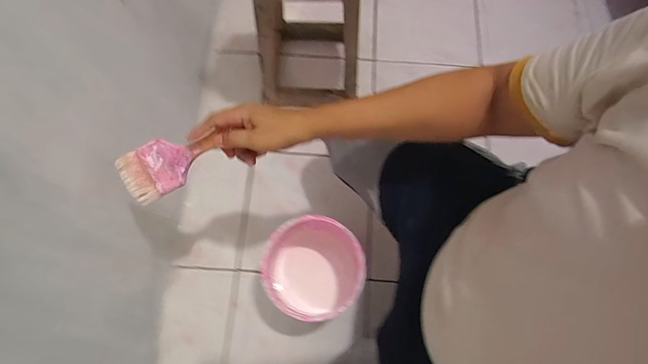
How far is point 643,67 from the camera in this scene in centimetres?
22.7

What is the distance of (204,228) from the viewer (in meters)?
0.865

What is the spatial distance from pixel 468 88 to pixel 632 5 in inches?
44.56

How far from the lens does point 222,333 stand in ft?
2.625

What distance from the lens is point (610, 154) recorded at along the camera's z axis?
24.1 cm

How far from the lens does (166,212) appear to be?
858mm

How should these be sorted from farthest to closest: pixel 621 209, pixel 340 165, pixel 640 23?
pixel 340 165
pixel 640 23
pixel 621 209

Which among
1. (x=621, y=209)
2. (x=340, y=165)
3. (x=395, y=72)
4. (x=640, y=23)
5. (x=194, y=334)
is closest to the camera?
(x=621, y=209)

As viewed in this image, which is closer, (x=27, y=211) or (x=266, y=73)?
(x=27, y=211)

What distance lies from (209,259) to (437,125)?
0.618 meters

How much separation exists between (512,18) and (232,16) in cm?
87.5

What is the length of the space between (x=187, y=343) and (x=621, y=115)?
84.6 cm

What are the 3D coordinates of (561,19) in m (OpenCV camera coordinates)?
(0.751, -0.516, 1.128)

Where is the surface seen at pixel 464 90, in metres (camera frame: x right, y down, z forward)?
(0.166, -0.108, 0.420)

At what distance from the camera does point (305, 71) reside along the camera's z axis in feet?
3.424

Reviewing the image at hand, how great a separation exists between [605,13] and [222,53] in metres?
1.167

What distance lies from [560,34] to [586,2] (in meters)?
0.121

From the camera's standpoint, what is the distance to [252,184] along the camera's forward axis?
0.885 m

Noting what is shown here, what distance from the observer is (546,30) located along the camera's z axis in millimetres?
1130

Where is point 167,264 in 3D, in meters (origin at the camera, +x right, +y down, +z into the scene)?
(-0.361, 0.191, 0.822)

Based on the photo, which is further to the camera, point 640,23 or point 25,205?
point 25,205

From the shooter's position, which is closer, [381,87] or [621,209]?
[621,209]

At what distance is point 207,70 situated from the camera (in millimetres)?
973
